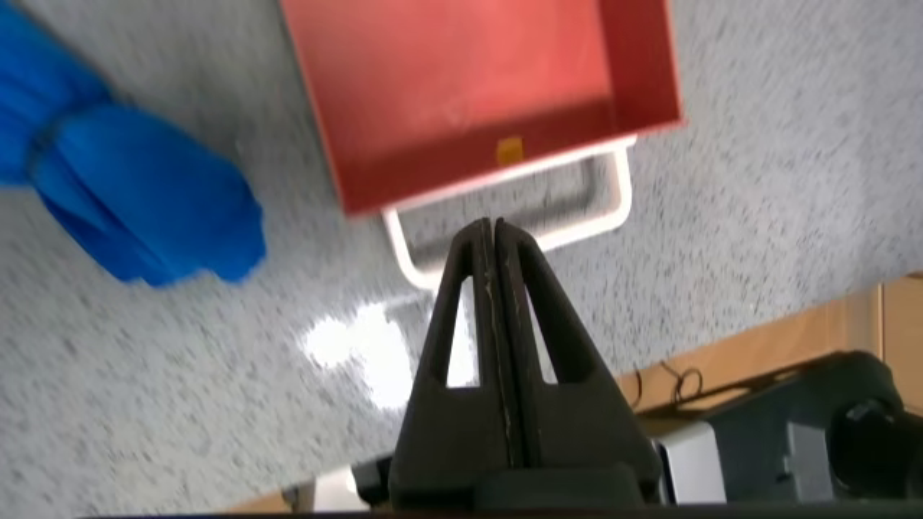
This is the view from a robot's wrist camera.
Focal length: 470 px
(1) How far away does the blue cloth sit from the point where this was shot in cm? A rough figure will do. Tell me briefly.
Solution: Depth: 19 centimeters.
